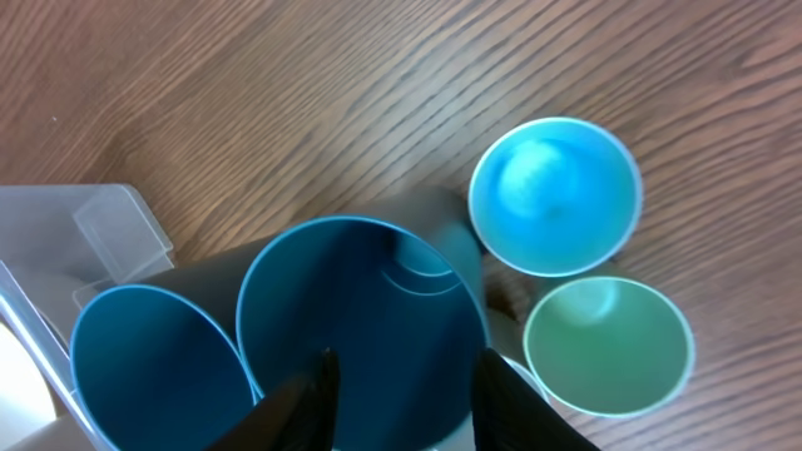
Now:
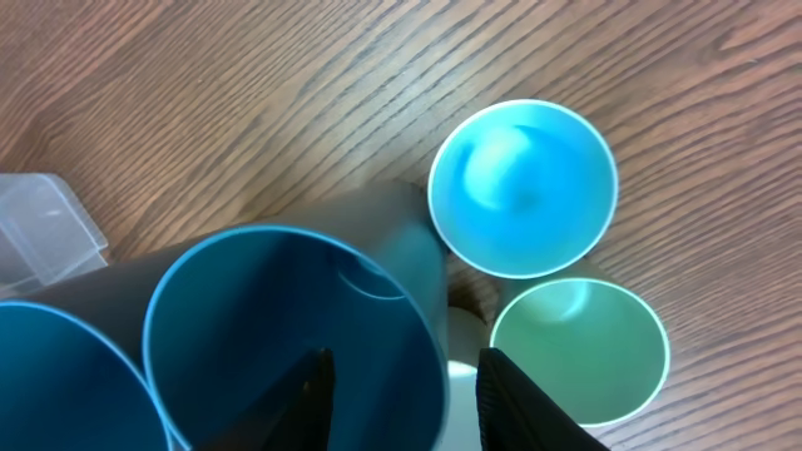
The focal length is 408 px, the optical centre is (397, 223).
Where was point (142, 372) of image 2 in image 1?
[235, 344]
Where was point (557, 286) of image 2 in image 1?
[586, 285]
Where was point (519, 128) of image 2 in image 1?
[550, 143]
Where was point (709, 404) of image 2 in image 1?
[740, 407]
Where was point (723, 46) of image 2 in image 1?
[745, 64]
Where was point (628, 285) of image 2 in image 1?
[655, 288]
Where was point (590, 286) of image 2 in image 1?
[618, 286]
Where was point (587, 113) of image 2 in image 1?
[613, 127]
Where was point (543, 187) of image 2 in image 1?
[572, 196]
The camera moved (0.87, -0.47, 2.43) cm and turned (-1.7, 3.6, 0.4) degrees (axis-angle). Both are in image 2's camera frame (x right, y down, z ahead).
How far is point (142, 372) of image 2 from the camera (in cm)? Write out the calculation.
Same point in image 1: (235, 344)
Lens distortion: small
With the camera's turn undone = (235, 344) rotated by (1.7, -3.6, -0.4) degrees = (207, 335)
Disparity in x = 207 - 142 = 65 px
Pixels from centre = 207 - 397 = -190 px
Depth = (focal length * move right - pixels from centre * move ahead) / disparity = (408 * 0.87 - (-190) * 2.43) / 65 = (354.96 - (-461.7)) / 65 = 816.66 / 65 = 12.6 cm
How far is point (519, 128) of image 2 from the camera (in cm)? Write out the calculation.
Same point in image 1: (550, 143)
Lens distortion: small
With the camera's turn undone = (550, 143) rotated by (1.7, -3.6, -0.4) degrees = (522, 131)
Disparity in x = 522 - 519 = 3 px, too small to triangulate
Depth by eye ≈ 23.8 cm
